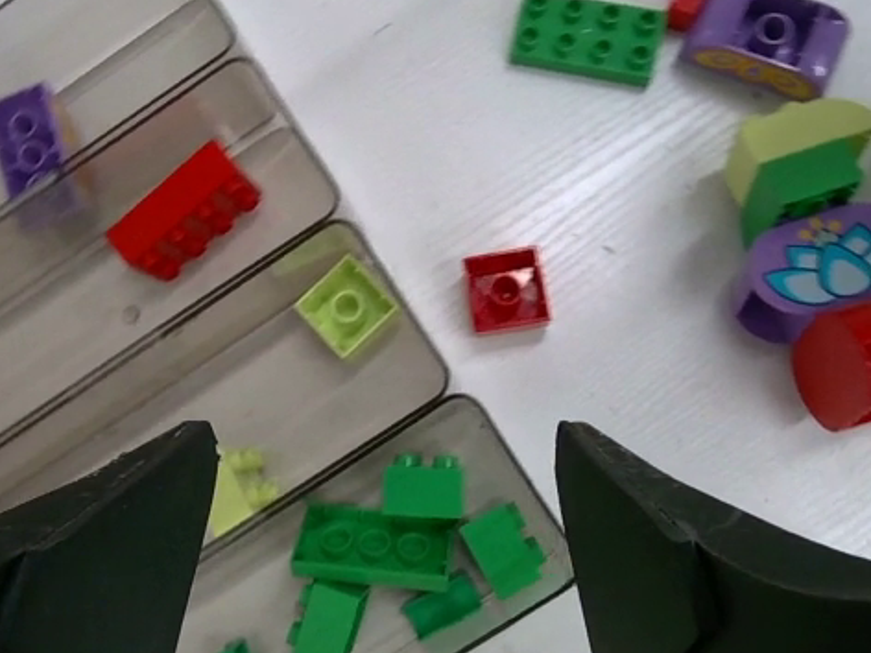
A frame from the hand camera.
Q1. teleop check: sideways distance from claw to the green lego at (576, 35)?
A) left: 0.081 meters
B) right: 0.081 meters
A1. B) right: 0.081 meters

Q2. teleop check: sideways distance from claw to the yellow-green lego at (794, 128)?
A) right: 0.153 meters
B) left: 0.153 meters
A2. A) right: 0.153 meters

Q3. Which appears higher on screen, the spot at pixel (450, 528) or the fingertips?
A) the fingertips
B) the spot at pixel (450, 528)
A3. A) the fingertips

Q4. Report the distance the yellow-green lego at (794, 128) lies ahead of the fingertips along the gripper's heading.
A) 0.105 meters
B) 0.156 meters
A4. B) 0.156 meters

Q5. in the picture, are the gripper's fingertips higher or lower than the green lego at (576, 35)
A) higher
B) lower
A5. B) lower

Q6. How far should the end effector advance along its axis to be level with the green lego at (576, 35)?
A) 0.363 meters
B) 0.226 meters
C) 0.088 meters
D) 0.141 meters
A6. B) 0.226 meters

